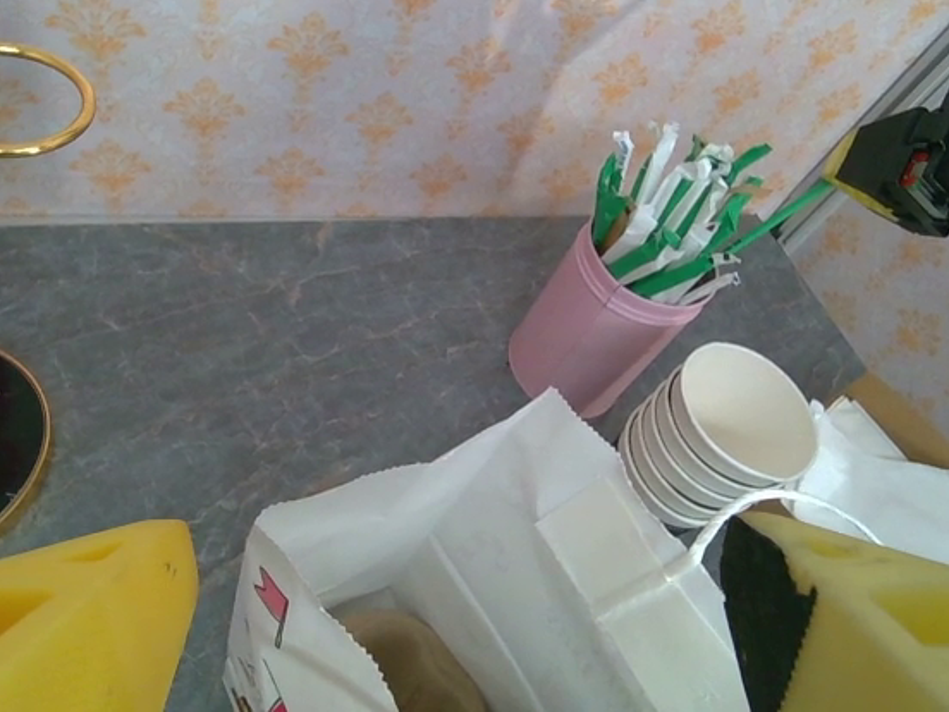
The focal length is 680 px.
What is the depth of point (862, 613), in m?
0.064
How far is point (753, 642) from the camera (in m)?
0.084
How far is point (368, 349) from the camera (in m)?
0.551
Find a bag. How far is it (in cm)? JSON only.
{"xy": [520, 544], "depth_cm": 29.1}
